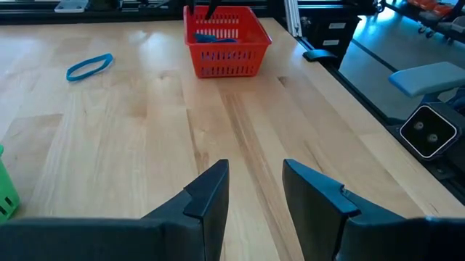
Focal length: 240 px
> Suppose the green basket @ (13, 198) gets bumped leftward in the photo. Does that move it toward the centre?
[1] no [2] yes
1
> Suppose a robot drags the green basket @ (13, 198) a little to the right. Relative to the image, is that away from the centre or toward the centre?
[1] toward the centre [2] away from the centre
1
